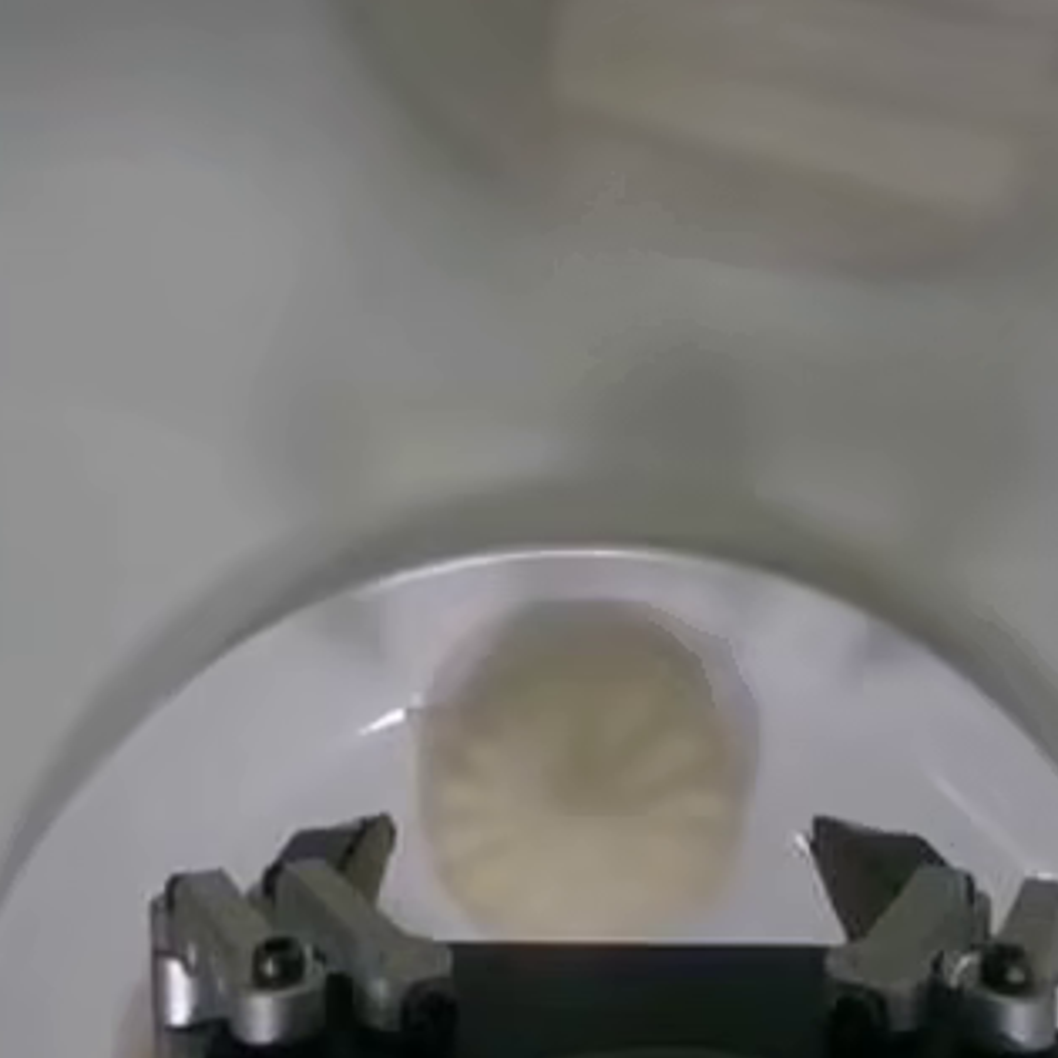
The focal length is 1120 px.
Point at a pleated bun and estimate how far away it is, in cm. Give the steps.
Location: (586, 747)
Endpoints: (418, 770), (754, 770)
Size in pixels = 754 - 418 = 336 px
Physical size ≈ 8.8 cm
Depth = focal length · physical size / size in pixels = 1120 · 8.8 / 336 = 29.3 cm
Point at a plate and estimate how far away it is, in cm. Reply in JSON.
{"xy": [109, 831], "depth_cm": 27.7}
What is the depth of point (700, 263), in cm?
32.2
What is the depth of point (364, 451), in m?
0.310
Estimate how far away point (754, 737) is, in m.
0.295
